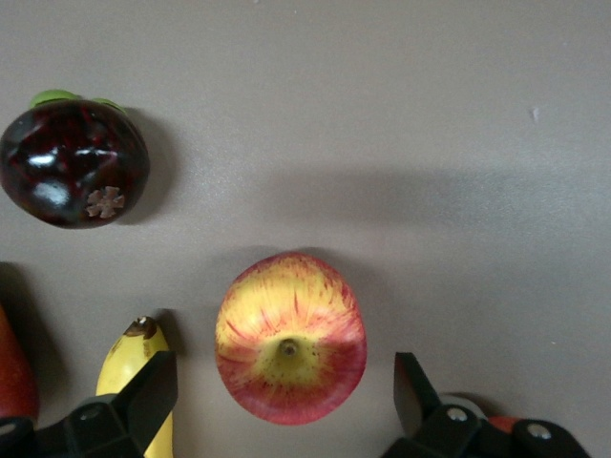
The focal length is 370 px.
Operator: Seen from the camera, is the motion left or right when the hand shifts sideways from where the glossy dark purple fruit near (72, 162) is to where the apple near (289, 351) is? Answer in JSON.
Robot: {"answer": "right"}
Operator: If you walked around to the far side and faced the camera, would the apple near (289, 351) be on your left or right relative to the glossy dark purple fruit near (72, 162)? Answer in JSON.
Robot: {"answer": "left"}
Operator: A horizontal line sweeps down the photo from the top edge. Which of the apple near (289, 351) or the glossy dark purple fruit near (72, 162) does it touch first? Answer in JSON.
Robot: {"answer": "the glossy dark purple fruit"}
